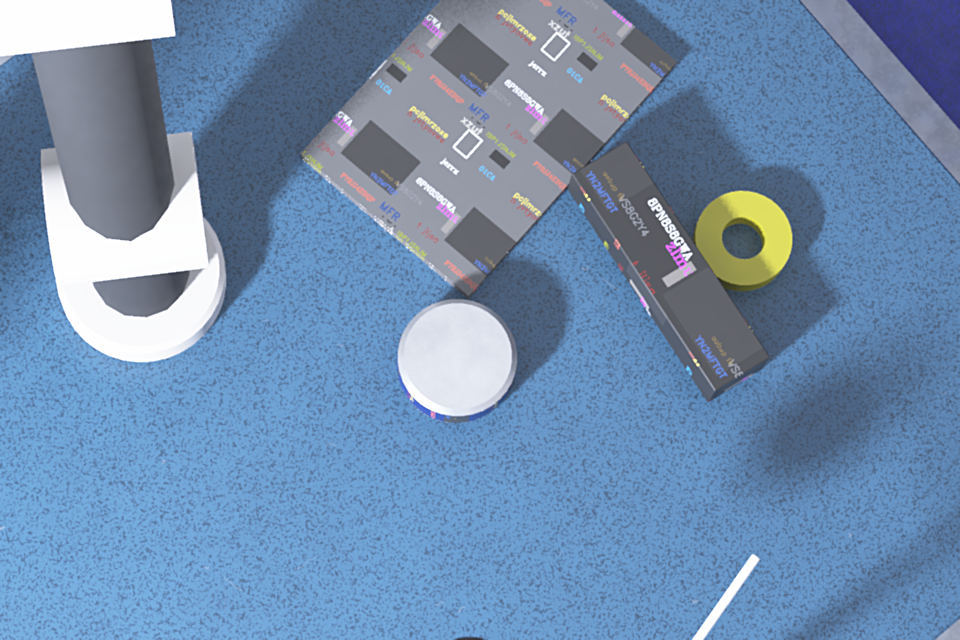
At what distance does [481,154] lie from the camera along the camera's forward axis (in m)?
2.220

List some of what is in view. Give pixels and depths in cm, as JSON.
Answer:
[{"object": "can", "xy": [456, 361], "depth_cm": 215.7}]

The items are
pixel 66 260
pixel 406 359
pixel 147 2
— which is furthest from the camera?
pixel 406 359

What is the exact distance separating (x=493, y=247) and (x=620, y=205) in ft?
0.322

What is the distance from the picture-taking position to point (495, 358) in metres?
2.159

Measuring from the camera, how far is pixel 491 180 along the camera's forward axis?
7.268 ft

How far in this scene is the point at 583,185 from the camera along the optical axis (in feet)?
7.167

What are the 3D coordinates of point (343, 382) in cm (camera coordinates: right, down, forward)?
(-9.8, 4.5, 218.6)

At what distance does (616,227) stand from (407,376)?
0.607 ft

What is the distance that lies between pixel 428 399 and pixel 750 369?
230mm

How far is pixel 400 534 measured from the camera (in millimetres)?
2162

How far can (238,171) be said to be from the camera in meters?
2.218

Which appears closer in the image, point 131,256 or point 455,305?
point 131,256

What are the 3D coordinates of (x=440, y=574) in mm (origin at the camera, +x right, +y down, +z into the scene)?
(-28, 181, 2157)

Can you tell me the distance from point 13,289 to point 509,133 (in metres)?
0.377

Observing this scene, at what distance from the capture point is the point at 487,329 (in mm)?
2164

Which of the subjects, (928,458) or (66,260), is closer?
(66,260)

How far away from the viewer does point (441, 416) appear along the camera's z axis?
2.162m
